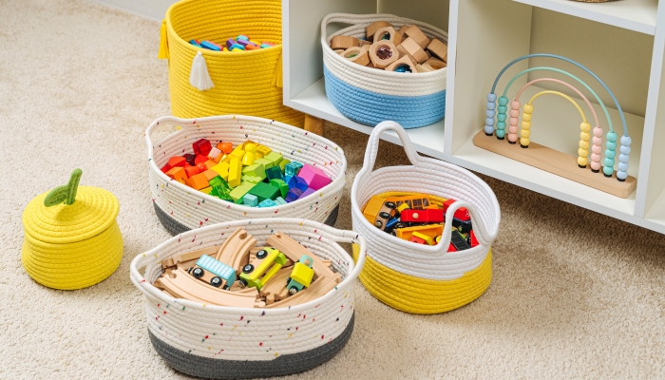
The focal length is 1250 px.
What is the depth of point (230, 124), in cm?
239.0
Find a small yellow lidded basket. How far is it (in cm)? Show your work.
Pixel: (71, 236)
Opposite edges: (53, 287), (89, 186)
Span in the image = sqrt((89 - 53)**2 + (287 - 186)**2) = 107 px
Actual span ~ 17.9 cm
Depth = focal length * actual span / span in the image = 1250 * 17.9 / 107 = 209.1 cm
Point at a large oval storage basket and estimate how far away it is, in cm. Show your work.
Pixel: (237, 132)
Opposite edges: (149, 170), (345, 170)
Span in the image = 345 - 149 = 196 px
Actual span ~ 36.0 cm
Depth = focal length * actual span / span in the image = 1250 * 36.0 / 196 = 229.6 cm
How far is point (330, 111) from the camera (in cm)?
237.3
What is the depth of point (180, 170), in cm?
227.9
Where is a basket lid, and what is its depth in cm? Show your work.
Pixel: (70, 213)
Opposite edges: (23, 223), (119, 203)
Span in the image = sqrt((119 - 23)**2 + (223 - 203)**2) = 98 px
Actual span ~ 16.4 cm
Depth = focal length * actual span / span in the image = 1250 * 16.4 / 98 = 209.2 cm
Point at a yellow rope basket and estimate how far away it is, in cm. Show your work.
Pixel: (423, 287)
Opposite edges: (360, 275), (485, 289)
Span in the image = sqrt((485 - 360)**2 + (289 - 275)**2) = 126 px
Actual span ~ 20.8 cm
Depth = focal length * actual span / span in the image = 1250 * 20.8 / 126 = 206.3 cm
